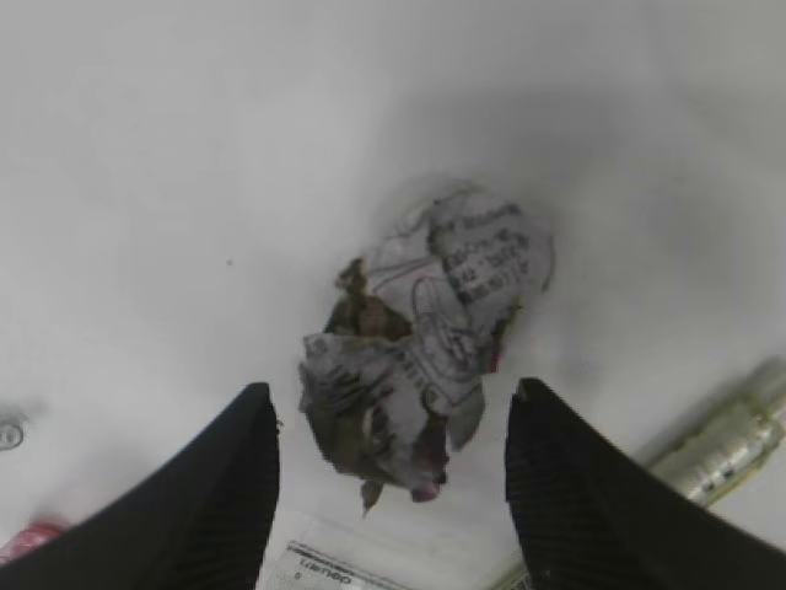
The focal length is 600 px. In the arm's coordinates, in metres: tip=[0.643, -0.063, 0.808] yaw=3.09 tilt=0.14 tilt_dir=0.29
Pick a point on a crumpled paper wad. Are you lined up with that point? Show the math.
Crumpled paper wad: pixel (418, 350)
Where the gripper would land: (389, 398)
Error right in the image ≈ 0.006 m
Error up in the image ≈ 0.014 m
Image right, in the arm's axes = (cos(yaw), sin(yaw)) = (cos(3.09), sin(3.09)) = (-0.999, 0.052)
Image up, in the arm's axes = (-sin(yaw), cos(yaw)) = (-0.052, -0.999)
Move = error right * image right + error up * image up = 0.006 * (-0.999, 0.052) + 0.014 * (-0.052, -0.999) = (-0.007, -0.014) m
Goal = tip + move = (0.643, -0.063) + (-0.007, -0.014) = (0.636, -0.077) m
Length of the move = sqrt((-0.007)^2 + (-0.014)^2) = 0.016 m
Lined up (within 0.02 m)? 0.016 < 0.02, so yes
